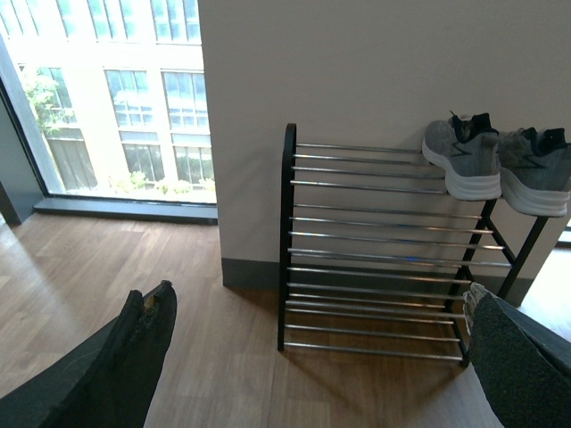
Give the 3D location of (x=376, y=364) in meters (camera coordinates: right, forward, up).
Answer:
(0.221, 0.850, -0.350)

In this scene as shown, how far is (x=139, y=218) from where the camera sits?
1.39 meters

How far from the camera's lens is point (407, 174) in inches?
29.01

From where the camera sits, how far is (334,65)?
2.160ft

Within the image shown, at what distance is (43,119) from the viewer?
1296 millimetres

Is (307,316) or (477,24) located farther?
(307,316)

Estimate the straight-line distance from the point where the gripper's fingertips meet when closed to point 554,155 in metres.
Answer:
0.56

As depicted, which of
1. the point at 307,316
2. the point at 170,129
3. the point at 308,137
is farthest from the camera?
the point at 170,129

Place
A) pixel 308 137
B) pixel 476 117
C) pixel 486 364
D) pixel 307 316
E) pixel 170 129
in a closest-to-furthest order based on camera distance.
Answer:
pixel 486 364, pixel 476 117, pixel 308 137, pixel 307 316, pixel 170 129

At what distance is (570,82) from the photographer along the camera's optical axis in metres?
0.65

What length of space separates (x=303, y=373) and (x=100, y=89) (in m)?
1.11

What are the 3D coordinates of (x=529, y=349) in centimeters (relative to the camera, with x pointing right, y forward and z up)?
(5.2, 7.5, -2.8)

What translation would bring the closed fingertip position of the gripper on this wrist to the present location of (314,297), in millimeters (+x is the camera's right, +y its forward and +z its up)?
(66, 805, -179)

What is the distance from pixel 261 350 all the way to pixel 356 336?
24.0 cm

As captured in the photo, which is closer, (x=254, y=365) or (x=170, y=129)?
(x=254, y=365)

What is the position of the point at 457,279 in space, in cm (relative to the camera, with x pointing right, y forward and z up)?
(45.1, 92.7, -16.0)

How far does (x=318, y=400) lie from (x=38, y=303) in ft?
2.83

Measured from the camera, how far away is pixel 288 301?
3.034ft

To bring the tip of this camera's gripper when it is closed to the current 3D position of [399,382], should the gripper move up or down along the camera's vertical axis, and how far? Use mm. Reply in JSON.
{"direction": "down", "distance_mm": 353}

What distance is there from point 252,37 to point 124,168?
3.074 ft

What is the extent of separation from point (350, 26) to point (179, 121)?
0.79 meters

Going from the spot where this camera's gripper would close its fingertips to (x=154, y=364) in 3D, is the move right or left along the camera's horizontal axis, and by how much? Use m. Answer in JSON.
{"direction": "left", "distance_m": 0.041}

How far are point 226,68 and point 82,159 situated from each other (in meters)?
0.98

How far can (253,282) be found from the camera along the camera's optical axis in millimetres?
998

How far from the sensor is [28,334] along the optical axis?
952 millimetres

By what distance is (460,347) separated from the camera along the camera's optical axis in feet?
2.82

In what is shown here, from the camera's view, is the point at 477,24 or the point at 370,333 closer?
the point at 477,24
